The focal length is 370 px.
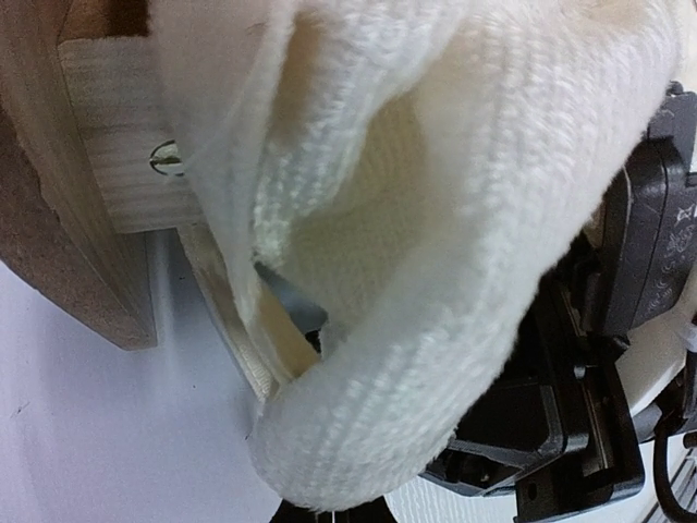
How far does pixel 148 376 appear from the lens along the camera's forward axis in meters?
0.125

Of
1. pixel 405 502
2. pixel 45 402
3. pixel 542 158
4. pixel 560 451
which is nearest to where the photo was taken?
pixel 542 158

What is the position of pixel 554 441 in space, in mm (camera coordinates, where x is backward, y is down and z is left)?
(-77, 48, -56)

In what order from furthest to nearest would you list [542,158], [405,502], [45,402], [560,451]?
[405,502]
[45,402]
[560,451]
[542,158]

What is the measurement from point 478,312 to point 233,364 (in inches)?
4.57

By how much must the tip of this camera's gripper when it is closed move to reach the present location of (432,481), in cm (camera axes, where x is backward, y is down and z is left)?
(-2.7, 3.3, -3.6)

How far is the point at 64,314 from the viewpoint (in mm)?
120

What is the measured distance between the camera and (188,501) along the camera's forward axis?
0.366ft

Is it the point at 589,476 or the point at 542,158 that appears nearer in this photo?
the point at 542,158

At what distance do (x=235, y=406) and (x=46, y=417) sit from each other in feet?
0.258

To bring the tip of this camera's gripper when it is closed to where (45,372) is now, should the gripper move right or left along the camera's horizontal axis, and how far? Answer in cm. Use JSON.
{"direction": "left", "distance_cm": 11.4}

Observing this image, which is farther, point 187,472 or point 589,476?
point 187,472

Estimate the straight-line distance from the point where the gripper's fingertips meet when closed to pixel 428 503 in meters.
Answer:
0.090

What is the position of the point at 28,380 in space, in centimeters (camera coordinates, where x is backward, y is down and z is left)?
(-10.4, 4.9, 12.2)

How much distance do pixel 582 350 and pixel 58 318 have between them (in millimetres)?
190

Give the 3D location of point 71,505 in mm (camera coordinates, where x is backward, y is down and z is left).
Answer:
(-93, 95, 102)

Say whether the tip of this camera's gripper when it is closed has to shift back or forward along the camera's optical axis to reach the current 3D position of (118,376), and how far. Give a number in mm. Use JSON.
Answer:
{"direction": "forward", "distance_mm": 27}

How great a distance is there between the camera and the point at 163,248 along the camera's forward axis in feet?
0.476

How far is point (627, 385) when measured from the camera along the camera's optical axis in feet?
0.301

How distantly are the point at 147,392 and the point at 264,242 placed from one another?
0.331ft

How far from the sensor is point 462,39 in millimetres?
40

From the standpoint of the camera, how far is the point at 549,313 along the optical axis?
10.4cm

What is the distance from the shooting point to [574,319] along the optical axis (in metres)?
0.104

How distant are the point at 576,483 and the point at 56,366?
0.608 feet

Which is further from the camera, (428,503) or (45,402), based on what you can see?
(428,503)

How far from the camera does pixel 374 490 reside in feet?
0.198

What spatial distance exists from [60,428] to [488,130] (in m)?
0.162
